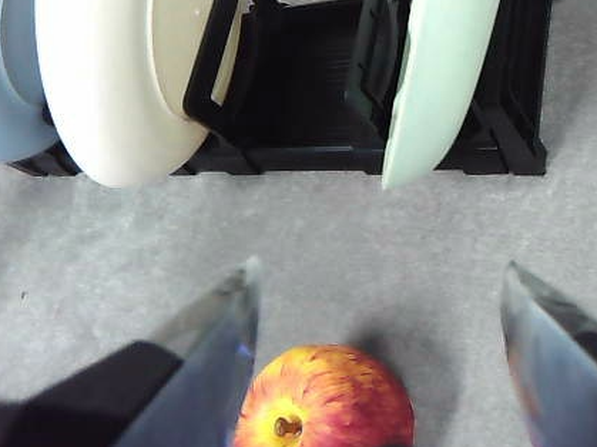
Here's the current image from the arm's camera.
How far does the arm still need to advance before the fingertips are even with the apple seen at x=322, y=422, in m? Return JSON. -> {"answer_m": 0.079}
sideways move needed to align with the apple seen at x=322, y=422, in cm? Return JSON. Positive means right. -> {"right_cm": -2.3}
